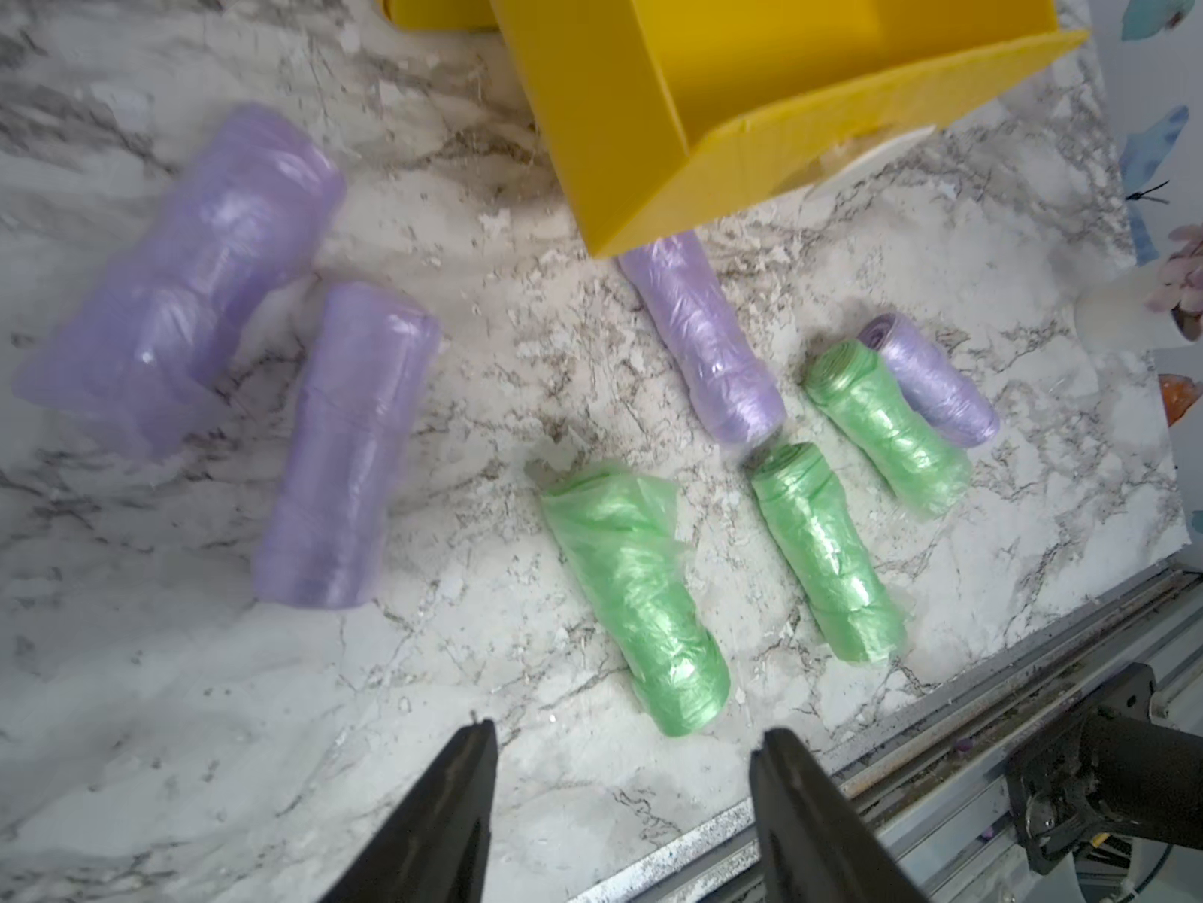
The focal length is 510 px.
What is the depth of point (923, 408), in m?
0.302
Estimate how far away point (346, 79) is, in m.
0.206
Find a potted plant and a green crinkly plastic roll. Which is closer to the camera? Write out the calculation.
Potted plant: pixel (1176, 293), depth ≈ 36.6 cm
Green crinkly plastic roll: pixel (795, 481), depth ≈ 25.2 cm
Depths: 25.2 < 36.6
Closer to the camera: green crinkly plastic roll
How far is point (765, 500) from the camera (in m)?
0.257
